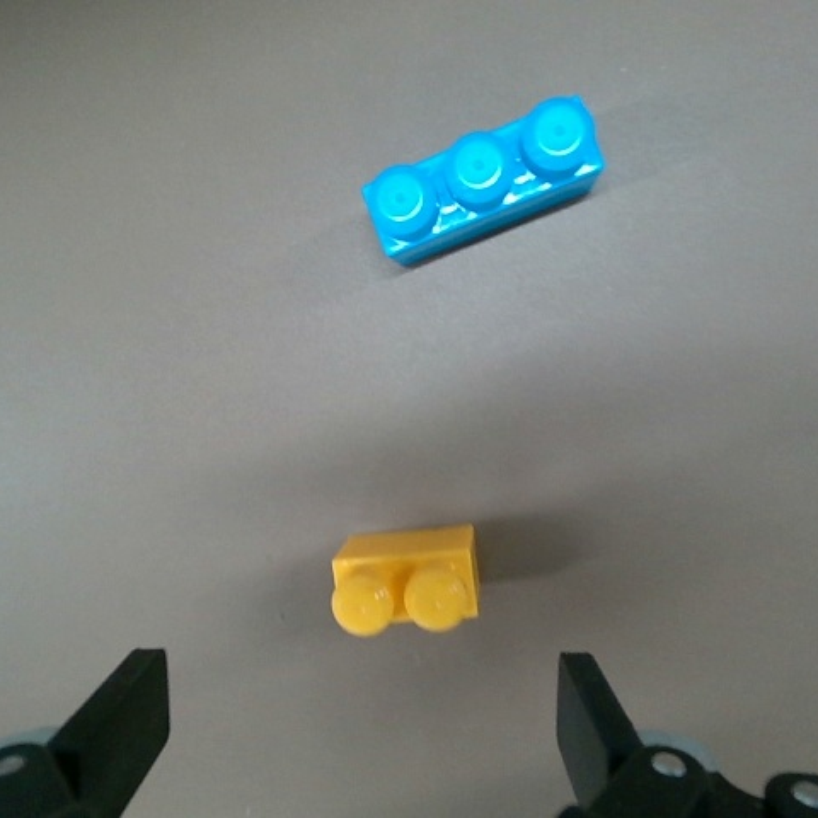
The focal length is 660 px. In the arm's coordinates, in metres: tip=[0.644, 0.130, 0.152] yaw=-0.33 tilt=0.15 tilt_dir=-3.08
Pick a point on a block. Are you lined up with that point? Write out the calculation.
Block: at (414, 578)
Where the gripper would land: (432, 496)
Gap right in the picture ≈ -0.003 m
Gap up in the picture ≈ -0.023 m
Picture right, in the arm's axes = (cos(yaw), sin(yaw)) = (cos(-0.33), sin(-0.33)) = (0.946, -0.324)
Picture up, in the arm's axes = (-sin(yaw), cos(yaw)) = (0.324, 0.946)
Move = gap right · picture right + gap up · picture up = -0.003 · (0.946, -0.324) + (-0.023) · (0.324, 0.946) = (-0.010, -0.021) m
Goal = tip + move = (0.644, 0.130) + (-0.010, -0.021) = (0.634, 0.109) m
Length of the move = √((-0.010)² + (-0.021)²) = 0.023 m
Lined up (within 0.02 m)? 0.023 ≥ 0.02, so no
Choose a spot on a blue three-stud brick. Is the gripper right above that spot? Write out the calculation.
Blue three-stud brick: at (506, 174)
Where the gripper would land: (432, 496)
Gap right in the picture ≈ 0.036 m
Gap up in the picture ≈ 0.139 m
Picture right, in the arm's axes = (cos(yaw), sin(yaw)) = (cos(-0.33), sin(-0.33)) = (0.946, -0.324)
Picture up, in the arm's axes = (-sin(yaw), cos(yaw)) = (0.324, 0.946)
Move = gap right · picture right + gap up · picture up = 0.036 · (0.946, -0.324) + 0.139 · (0.324, 0.946) = (0.079, 0.120) m
Goal = tip + move = (0.644, 0.130) + (0.079, 0.120) = (0.723, 0.250) m
Length of the move = √(0.079² + 0.120²) = 0.144 m
Lined up (within 0.02 m)? 0.144 ≥ 0.02, so no
